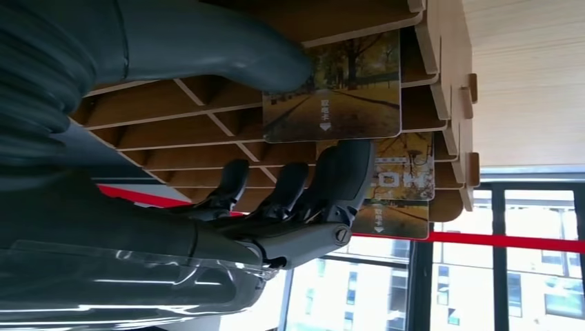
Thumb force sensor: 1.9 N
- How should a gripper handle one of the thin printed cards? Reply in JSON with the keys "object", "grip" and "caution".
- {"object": "printed card", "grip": "pinch it gently between the thumb and fingers", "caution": "avoid bending it or catching it on the wooden slots"}
- How far into the scene is pixel (x=343, y=121), counting from the camera? [mm] Format: JSON
- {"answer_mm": 132}
- How far off is the card seen at (x=334, y=89) from whoever took this picture? [mm] Format: JSON
- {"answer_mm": 134}
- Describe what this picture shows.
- A dark robotic hand holds a printed card beside a wooden rack with slots, with more cards nearby and large windows and a red stripe in the background.
- Can you measure the card seen at (x=334, y=89) to pixel (x=322, y=97)? [mm] Format: JSON
- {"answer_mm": 6}
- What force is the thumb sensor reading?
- The thumb force sensor reads 1.9 N.
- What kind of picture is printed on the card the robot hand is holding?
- It has a printed scene of a path with trees in yellow and golden autumn colours.
- how far away is pixel (x=286, y=117) from the camera in this shot
[mm] Format: JSON
- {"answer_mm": 144}
